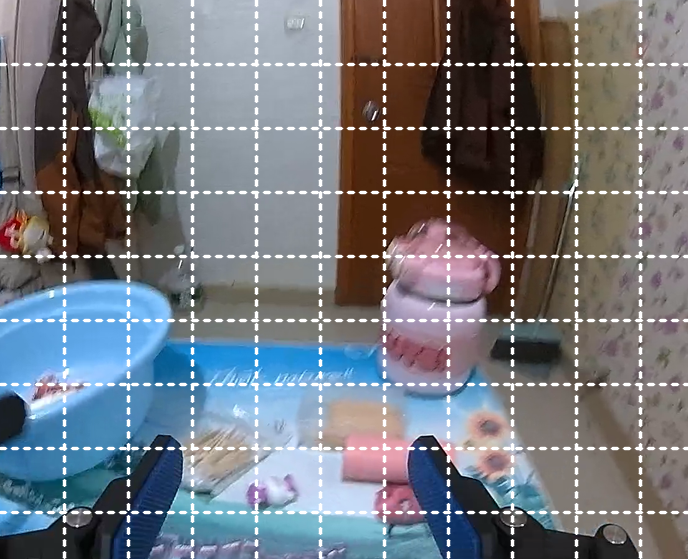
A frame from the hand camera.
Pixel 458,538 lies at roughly 69 mm from the camera.
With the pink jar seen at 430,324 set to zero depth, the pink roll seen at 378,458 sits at -87 mm.
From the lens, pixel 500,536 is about 63 mm away.
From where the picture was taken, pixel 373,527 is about 222 mm away.
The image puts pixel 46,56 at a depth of 812 mm.
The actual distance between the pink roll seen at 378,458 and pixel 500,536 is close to 207 mm.
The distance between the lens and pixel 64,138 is 867 mm.
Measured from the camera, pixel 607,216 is 1177 mm away.
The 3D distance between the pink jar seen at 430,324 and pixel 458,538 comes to 279 mm.
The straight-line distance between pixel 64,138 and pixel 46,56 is 361 mm.
